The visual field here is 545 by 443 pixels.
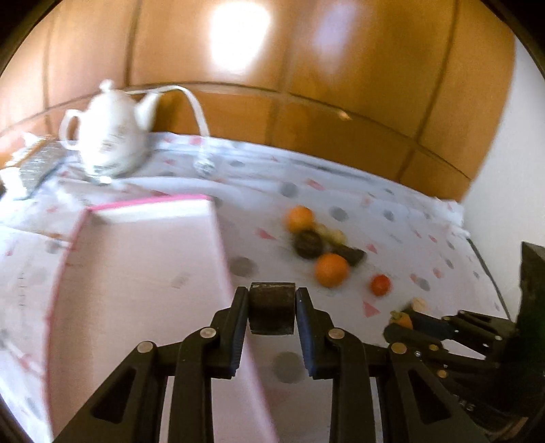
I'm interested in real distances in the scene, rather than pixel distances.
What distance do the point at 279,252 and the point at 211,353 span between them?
19.9 centimetres

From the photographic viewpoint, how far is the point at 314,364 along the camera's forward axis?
6.4cm

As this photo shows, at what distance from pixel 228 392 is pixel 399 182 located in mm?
644

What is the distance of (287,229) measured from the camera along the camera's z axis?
298mm

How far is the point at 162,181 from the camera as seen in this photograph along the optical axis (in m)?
0.301

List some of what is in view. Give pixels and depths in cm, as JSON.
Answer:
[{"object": "white teapot", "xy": [109, 133], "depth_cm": 24.5}, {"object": "pink-rimmed box", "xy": [143, 269], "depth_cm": 19.6}, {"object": "wooden panelled wall", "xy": [307, 68], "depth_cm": 33.4}, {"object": "dark round slice", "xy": [308, 244], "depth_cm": 26.2}]

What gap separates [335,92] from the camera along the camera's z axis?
14.56 inches

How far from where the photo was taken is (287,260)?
25.7 cm

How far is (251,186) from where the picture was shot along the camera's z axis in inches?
13.69

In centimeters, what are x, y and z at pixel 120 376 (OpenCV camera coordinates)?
(-5.3, 4.9, 4.7)

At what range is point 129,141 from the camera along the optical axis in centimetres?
28.7

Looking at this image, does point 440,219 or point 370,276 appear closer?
point 370,276

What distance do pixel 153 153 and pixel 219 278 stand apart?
35.8 centimetres

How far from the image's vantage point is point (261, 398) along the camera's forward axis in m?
0.121

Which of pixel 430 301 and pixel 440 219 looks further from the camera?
pixel 440 219

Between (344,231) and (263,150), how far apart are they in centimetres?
25.4

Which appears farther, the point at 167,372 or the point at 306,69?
the point at 306,69

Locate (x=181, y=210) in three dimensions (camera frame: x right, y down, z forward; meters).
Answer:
(-0.122, -0.036, 0.265)
